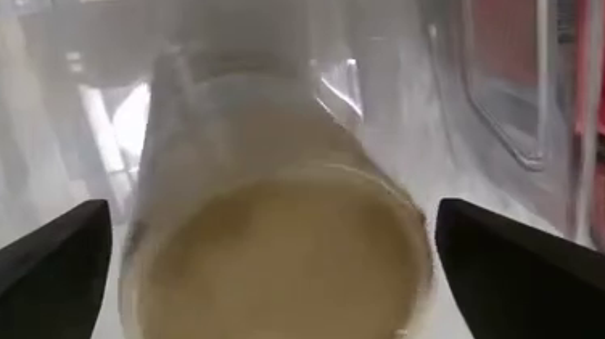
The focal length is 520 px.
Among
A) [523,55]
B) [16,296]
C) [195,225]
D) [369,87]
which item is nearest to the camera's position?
[16,296]

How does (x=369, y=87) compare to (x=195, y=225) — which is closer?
(x=195, y=225)

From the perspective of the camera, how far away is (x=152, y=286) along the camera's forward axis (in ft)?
0.29

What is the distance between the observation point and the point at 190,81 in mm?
194

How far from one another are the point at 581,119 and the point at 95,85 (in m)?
0.16

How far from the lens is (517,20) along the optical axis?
167mm

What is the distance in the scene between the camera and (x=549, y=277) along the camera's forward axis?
0.08m

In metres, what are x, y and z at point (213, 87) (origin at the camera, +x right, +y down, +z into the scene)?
(-0.033, -0.030, 0.189)

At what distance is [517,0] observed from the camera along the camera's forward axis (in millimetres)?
165

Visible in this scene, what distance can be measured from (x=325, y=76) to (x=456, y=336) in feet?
0.49

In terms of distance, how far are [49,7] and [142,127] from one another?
0.183ft

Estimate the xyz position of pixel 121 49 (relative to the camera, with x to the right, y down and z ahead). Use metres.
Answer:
(-0.067, -0.045, 0.183)

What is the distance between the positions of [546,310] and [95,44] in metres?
0.16

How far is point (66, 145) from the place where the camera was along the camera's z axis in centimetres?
19.2

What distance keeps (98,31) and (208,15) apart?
0.133ft

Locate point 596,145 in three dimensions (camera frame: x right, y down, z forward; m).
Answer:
(0.079, -0.007, 0.154)

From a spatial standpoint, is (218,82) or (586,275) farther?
(218,82)

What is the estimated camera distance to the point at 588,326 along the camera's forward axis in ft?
0.24

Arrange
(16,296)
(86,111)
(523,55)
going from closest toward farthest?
(16,296)
(523,55)
(86,111)

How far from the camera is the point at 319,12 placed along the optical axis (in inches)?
7.75

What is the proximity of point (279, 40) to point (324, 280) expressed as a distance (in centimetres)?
12.3

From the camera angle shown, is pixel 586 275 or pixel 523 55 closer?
pixel 586 275

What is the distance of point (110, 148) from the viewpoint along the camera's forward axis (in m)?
0.20
